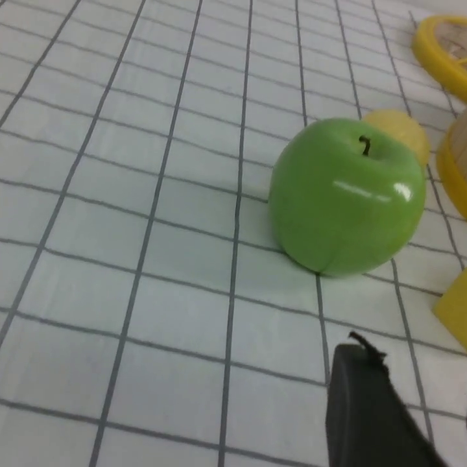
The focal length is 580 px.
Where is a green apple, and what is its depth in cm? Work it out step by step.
Position in the image: (348, 177)
Opposite edges: (303, 266), (383, 132)
Size in pixels = sqrt((383 - 303)^2 + (266 - 132)^2) = 156 px
Actual size: about 7.9 cm
Distance = focal length * actual size / size in pixels = 580 * 7.9 / 156 = 29.4 cm
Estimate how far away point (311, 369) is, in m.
0.269
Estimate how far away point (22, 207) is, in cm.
29.4
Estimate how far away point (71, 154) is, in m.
0.333
